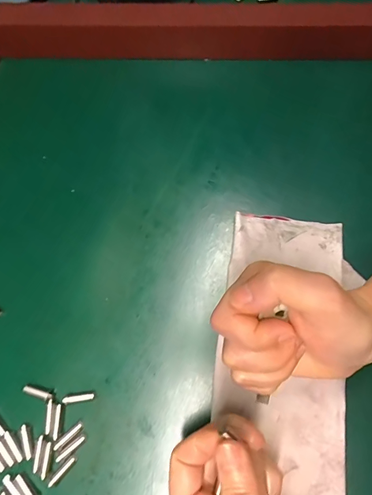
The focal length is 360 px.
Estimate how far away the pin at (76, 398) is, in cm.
24.7
